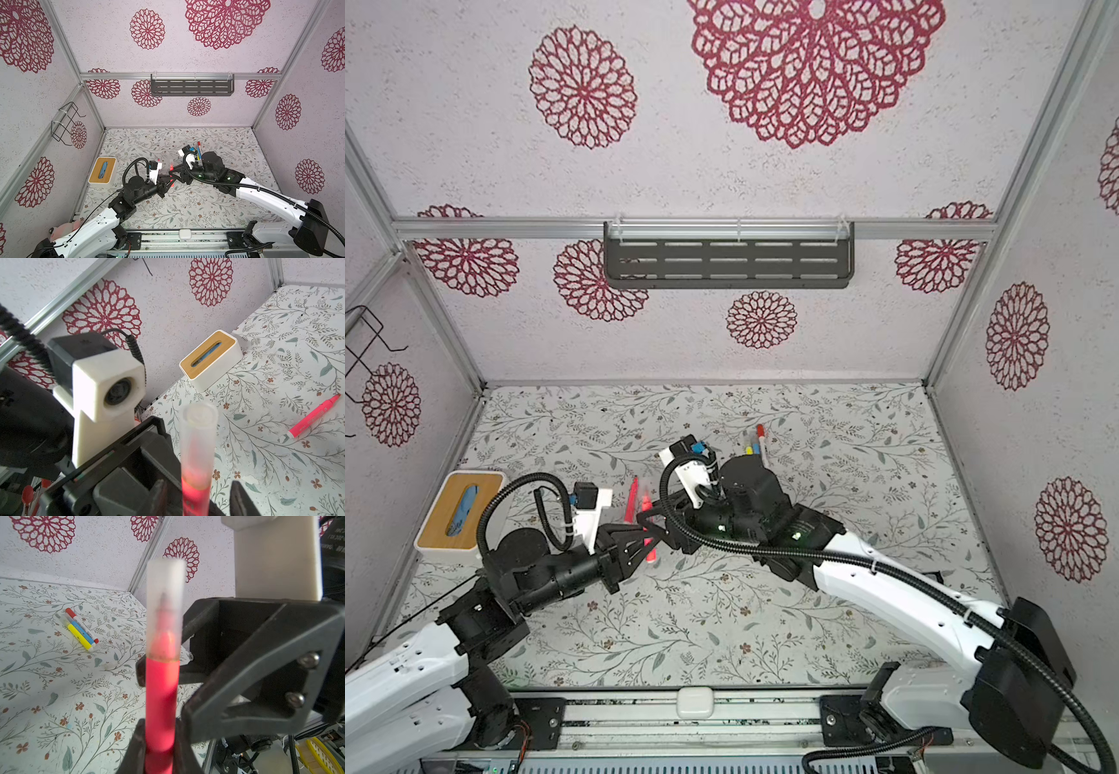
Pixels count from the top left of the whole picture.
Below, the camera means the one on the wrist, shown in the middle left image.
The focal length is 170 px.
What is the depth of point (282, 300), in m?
0.582
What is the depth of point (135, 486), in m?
0.109
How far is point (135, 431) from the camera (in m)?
0.153
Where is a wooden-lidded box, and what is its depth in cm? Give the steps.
Pixel: (221, 369)
Edge pixels: (188, 380), (236, 338)
Size in pixels = √((236 − 188)² + (380 − 338)²) = 64 px
Actual size ≈ 18.0 cm
Depth = focal length × actual size / size in pixels = 170 × 18.0 / 64 = 47.8 cm
